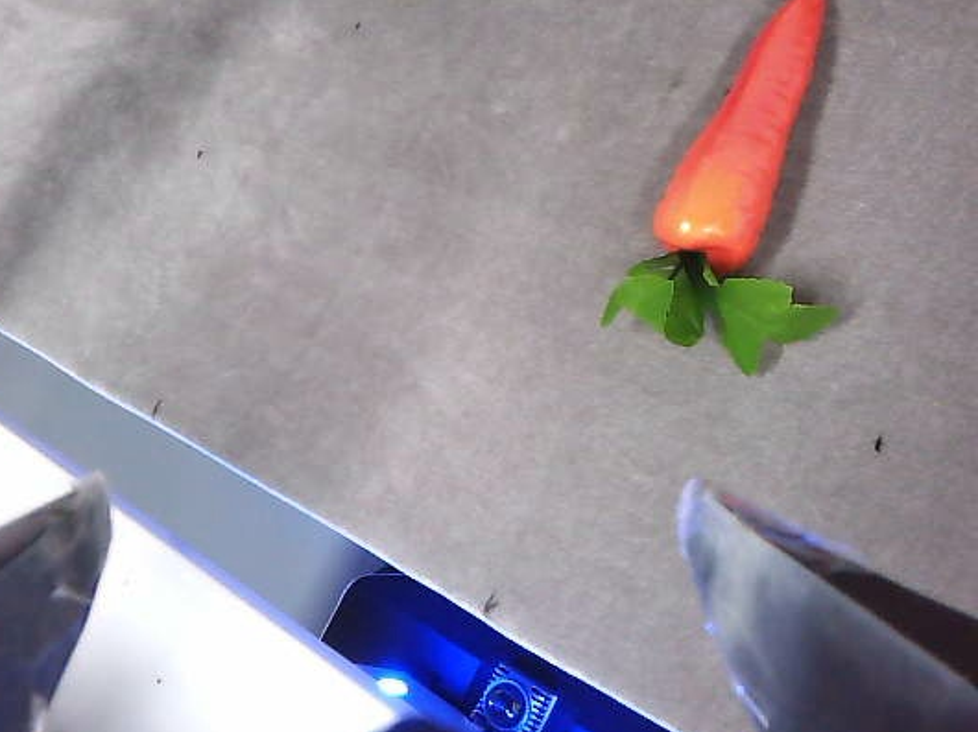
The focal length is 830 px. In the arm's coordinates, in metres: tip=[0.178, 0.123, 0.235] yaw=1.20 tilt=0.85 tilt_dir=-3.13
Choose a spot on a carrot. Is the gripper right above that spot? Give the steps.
Carrot: pixel (739, 146)
Spot straight below the gripper: (625, 621)
Offset right in the picture ~ 0.069 m
Offset up in the picture ~ 0.180 m
Picture right, in the arm's axes = (cos(yaw), sin(yaw)) = (cos(1.20), sin(1.20)) = (0.362, 0.932)
Picture up, in the arm's axes = (-sin(yaw), cos(yaw)) = (-0.932, 0.362)
Move = offset right * picture right + offset up * picture up = 0.069 * (0.362, 0.932) + 0.180 * (-0.932, 0.362) = (-0.143, 0.129) m
New position = tip + move = (0.178, 0.123) + (-0.143, 0.129) = (0.035, 0.252) m
Length of the move = sqrt((-0.143)**2 + 0.129**2) = 0.193 m
Lined up (within 0.02 m)? 0.193 >= 0.02, so no
